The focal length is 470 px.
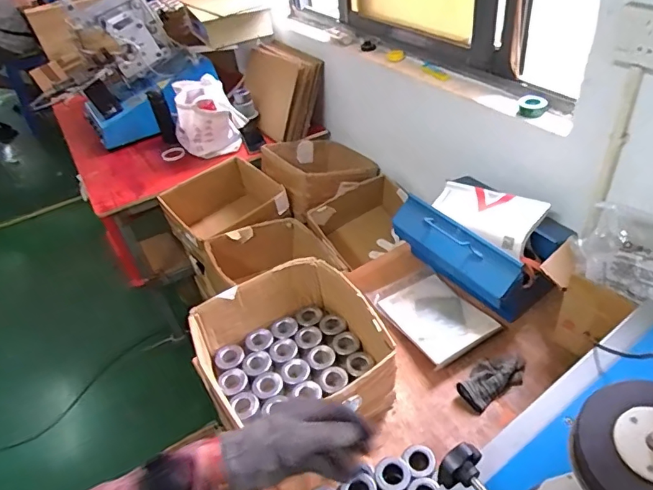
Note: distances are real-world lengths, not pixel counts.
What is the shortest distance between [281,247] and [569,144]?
83.8 centimetres

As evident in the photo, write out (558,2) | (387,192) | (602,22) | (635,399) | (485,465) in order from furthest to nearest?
(387,192) > (558,2) > (602,22) > (485,465) > (635,399)

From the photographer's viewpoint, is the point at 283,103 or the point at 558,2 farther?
the point at 283,103

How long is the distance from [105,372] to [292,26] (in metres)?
1.50

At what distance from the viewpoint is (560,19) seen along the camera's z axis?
112.7cm

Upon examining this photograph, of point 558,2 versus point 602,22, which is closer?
point 602,22

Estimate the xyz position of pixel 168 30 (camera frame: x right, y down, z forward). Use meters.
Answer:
(-0.645, -0.879, 1.988)

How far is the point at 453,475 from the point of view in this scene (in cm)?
59.4

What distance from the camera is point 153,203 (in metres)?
1.63

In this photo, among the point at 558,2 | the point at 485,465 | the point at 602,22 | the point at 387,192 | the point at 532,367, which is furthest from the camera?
the point at 387,192

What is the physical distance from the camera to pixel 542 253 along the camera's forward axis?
1.01 meters

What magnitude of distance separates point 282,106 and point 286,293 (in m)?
0.95

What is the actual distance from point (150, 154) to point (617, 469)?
1767 mm

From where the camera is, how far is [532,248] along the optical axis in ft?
3.38

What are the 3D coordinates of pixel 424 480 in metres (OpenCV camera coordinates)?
(0.163, 0.391, 0.780)

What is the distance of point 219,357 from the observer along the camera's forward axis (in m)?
1.05

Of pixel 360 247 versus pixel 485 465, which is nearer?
pixel 485 465

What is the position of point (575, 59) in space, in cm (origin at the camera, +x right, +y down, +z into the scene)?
(64.3, -47.8, 118.7)

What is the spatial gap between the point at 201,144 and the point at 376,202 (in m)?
0.67

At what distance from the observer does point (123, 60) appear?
6.045ft

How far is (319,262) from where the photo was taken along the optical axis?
1.06 meters

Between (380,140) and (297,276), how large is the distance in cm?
90.8

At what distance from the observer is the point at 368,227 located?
1.65m
